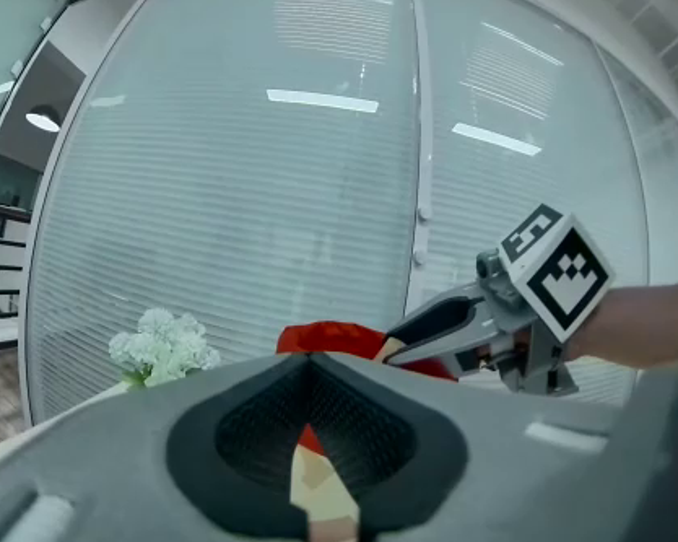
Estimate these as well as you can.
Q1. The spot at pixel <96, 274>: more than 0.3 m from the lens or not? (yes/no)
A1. Yes

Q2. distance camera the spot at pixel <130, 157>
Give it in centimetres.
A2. 46.1 cm

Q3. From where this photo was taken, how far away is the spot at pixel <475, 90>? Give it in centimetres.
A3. 55.7 cm

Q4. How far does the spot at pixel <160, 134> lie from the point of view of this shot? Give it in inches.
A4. 18.5 in

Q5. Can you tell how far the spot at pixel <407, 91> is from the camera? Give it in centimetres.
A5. 54.0 cm

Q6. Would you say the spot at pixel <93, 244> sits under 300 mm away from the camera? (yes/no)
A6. No

